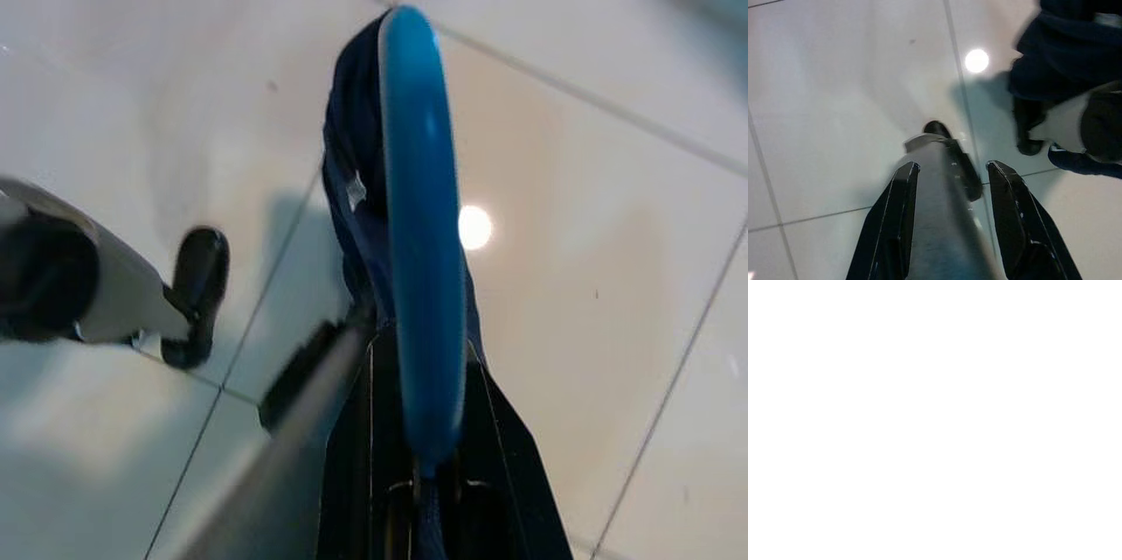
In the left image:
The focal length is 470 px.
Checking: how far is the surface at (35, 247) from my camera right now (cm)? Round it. 30cm.
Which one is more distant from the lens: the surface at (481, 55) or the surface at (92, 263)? The surface at (481, 55).
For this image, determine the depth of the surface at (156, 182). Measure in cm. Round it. 63cm.
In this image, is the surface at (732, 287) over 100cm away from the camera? Nope.
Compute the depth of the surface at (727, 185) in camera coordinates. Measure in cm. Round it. 64cm.
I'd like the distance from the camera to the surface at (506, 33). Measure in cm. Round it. 63cm.
